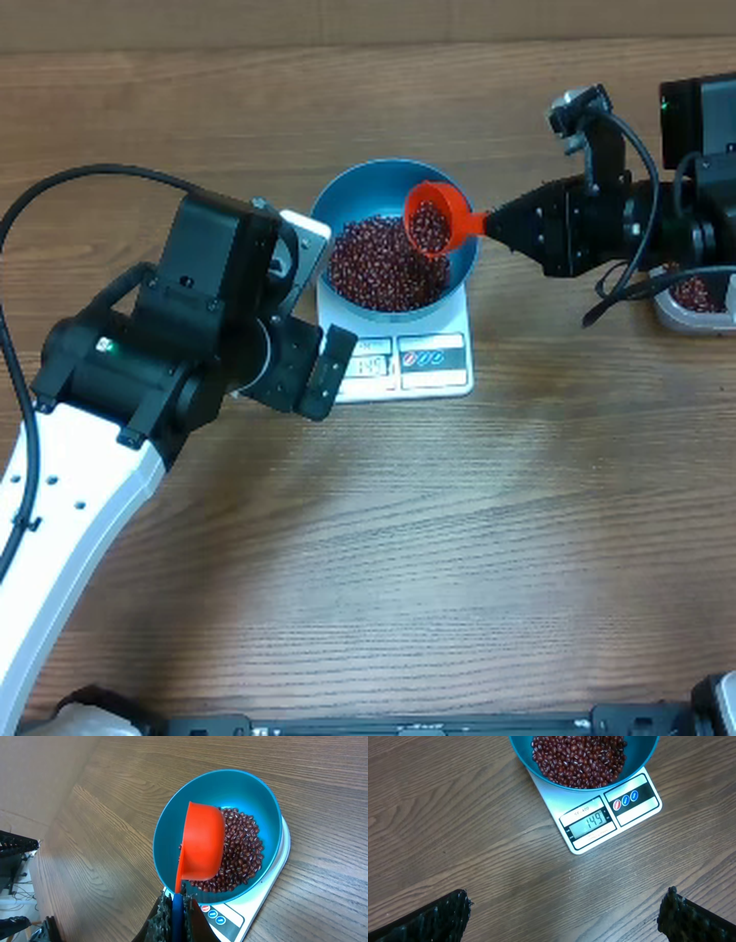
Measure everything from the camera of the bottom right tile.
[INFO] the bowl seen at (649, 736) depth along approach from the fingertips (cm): 18
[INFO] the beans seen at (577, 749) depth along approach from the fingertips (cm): 20
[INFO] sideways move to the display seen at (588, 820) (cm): right: 3
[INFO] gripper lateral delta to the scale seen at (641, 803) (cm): right: 11
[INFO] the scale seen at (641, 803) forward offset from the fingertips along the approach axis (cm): 21
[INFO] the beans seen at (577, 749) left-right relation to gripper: right
